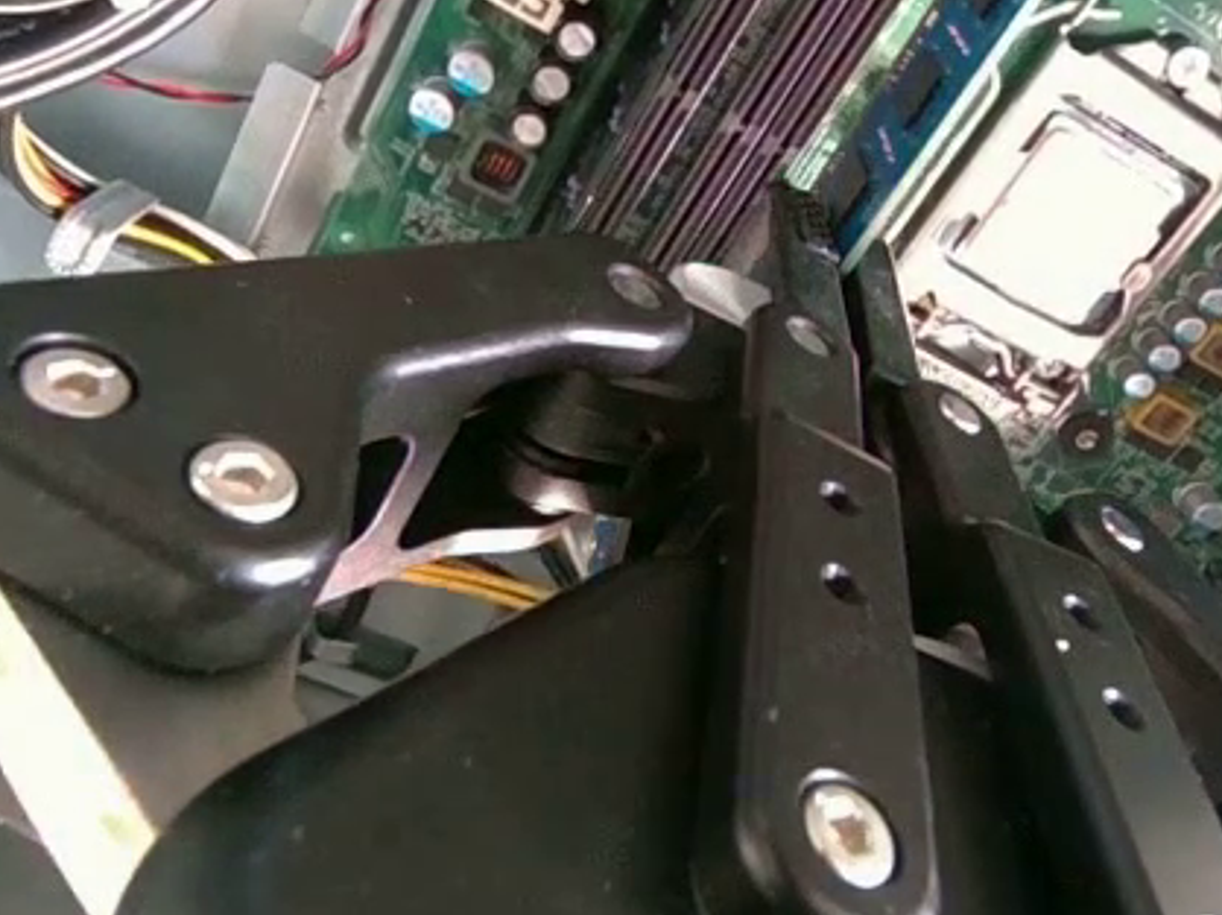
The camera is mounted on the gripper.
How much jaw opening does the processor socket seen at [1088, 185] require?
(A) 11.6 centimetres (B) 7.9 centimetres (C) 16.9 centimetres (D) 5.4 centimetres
D
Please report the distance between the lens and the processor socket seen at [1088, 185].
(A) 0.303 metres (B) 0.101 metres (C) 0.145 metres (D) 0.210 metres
D
